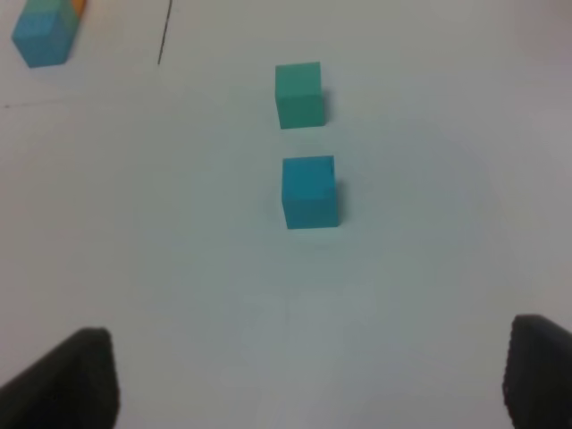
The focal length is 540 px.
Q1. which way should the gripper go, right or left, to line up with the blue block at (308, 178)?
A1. right

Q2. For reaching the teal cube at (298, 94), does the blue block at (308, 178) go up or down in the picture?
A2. up

